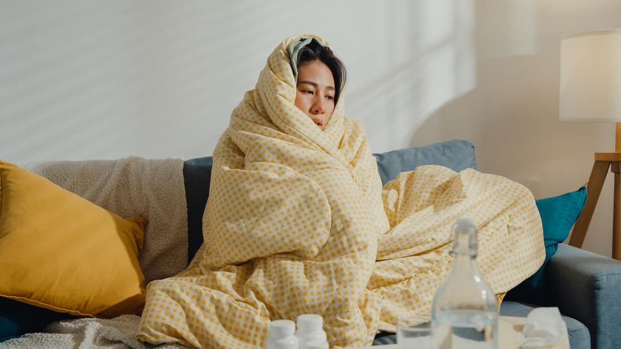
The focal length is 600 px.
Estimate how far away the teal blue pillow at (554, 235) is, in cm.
187.3
